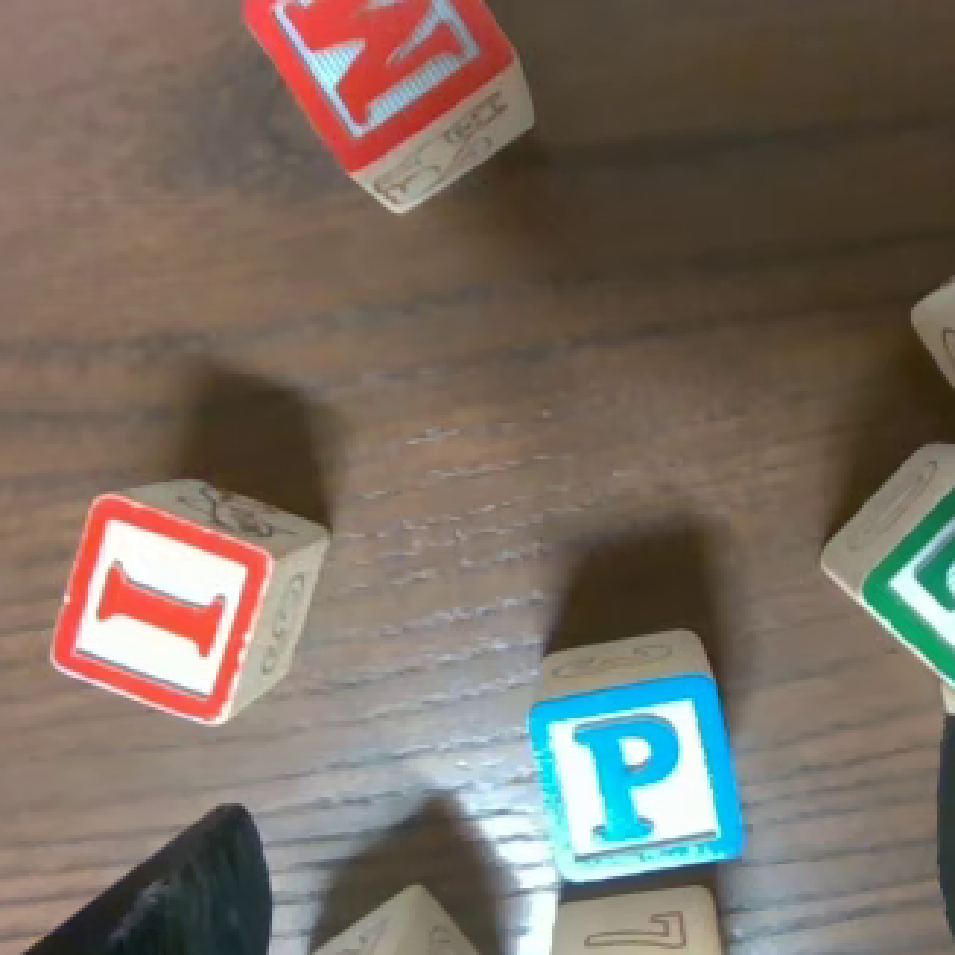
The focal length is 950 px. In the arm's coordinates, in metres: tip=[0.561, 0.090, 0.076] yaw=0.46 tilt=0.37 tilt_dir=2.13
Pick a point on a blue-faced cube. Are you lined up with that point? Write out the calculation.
Blue-faced cube: pixel (632, 746)
Spot straight below the gripper: (594, 733)
Offset right in the picture ≈ 0.006 m
Offset up in the picture ≈ -0.002 m
Picture right, in the arm's axes = (cos(yaw), sin(yaw)) = (cos(0.46), sin(0.46)) = (0.896, 0.444)
Picture up, in the arm's axes = (-sin(yaw), cos(yaw)) = (-0.444, 0.896)
Move = offset right × picture right + offset up × picture up = 0.006 × (0.896, 0.444) + (-0.002) × (-0.444, 0.896) = (0.006, 0.001) m
New position = tip + move = (0.561, 0.090) + (0.006, 0.001) = (0.567, 0.091) m
Distance to move = √(0.006² + 0.001²) = 0.006 m
Lined up (within 0.02 m)? 0.006 < 0.02, so yes
